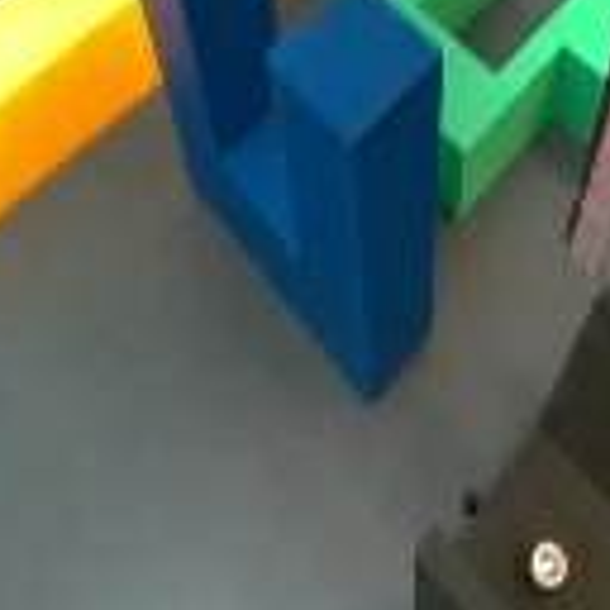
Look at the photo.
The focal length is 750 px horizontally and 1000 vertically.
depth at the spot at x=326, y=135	0.168 m.
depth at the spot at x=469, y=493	0.228 m.
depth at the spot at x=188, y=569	0.231 m.
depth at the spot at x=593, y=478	0.219 m.
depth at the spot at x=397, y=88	0.165 m.
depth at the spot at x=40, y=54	0.272 m.
